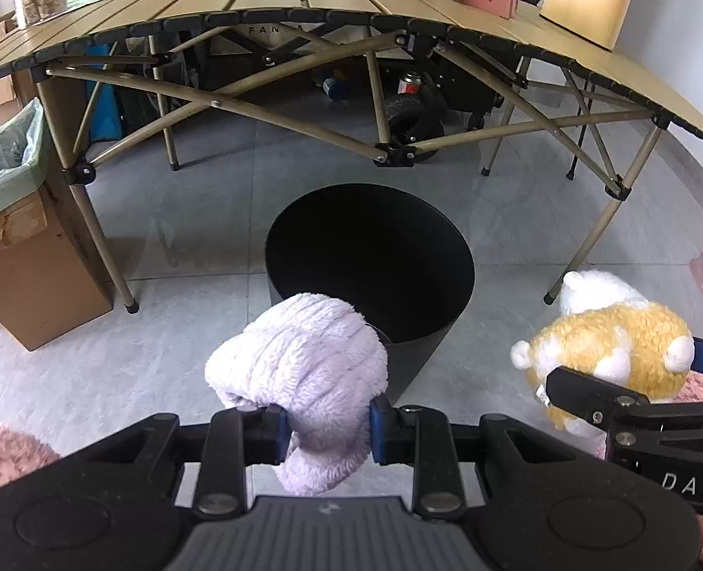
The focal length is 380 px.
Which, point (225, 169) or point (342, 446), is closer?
point (342, 446)

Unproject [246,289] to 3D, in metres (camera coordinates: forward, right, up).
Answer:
(0.668, -0.189, -0.006)

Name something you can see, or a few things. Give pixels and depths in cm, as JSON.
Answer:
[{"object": "folding slatted table", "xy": [334, 14], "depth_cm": 22.8}, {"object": "round black bin", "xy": [369, 259], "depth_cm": 52.4}, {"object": "sheep", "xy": [609, 346], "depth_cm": 13.8}, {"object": "fluffy lilac cloth", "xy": [303, 366], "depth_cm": 11.9}]

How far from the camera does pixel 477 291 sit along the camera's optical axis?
0.732 meters

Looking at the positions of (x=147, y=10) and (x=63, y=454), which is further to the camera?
(x=63, y=454)

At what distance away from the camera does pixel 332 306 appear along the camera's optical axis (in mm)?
147

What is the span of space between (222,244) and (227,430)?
2.265 feet

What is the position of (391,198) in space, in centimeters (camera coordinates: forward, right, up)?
(45.2, 4.9, 10.5)

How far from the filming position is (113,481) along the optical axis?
0.056 meters

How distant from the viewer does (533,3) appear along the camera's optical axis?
0.771 metres

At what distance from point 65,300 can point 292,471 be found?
599mm

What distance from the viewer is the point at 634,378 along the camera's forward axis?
138 millimetres

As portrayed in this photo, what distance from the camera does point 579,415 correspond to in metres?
0.130

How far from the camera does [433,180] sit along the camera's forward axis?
933 mm

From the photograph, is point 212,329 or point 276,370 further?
point 212,329

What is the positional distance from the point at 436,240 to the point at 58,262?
0.547m

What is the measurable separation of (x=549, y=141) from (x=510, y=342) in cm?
95.4

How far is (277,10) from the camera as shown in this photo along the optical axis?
219mm
